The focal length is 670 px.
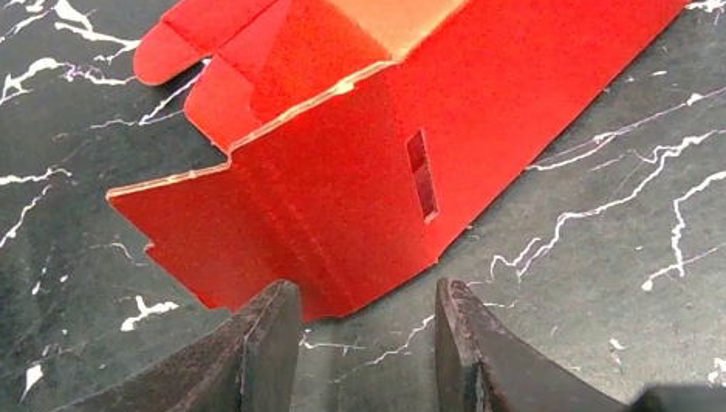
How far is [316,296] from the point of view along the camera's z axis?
0.520 ft

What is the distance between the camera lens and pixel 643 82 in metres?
0.192

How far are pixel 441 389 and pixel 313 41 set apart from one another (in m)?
0.073

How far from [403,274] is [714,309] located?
0.078 meters

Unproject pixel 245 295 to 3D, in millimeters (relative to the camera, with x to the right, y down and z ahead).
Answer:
(-25, 19, 146)

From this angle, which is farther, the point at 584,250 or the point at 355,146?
the point at 584,250

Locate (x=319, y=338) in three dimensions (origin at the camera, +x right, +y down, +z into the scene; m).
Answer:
(-0.011, 0.035, 0.176)

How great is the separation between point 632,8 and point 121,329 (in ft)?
0.522

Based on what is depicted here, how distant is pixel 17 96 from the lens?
0.228 m

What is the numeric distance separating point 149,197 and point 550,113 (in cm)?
10.3

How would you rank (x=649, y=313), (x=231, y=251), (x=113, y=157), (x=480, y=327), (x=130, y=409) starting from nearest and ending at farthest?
(x=130, y=409), (x=480, y=327), (x=231, y=251), (x=649, y=313), (x=113, y=157)

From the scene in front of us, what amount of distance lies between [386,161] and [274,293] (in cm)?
3.4

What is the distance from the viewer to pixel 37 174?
214 millimetres

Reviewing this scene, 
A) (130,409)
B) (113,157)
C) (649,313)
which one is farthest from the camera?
(113,157)

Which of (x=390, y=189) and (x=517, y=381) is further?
(x=390, y=189)

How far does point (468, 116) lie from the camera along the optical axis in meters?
0.140

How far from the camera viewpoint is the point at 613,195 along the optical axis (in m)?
0.179

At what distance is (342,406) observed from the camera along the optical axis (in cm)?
16.8

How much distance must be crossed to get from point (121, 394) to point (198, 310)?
10.3 cm

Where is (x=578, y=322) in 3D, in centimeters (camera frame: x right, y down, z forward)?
(5.4, 3.0, 16.7)

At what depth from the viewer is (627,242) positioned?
173mm

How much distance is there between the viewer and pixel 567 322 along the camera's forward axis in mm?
167

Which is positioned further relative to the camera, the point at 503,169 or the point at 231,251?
the point at 503,169
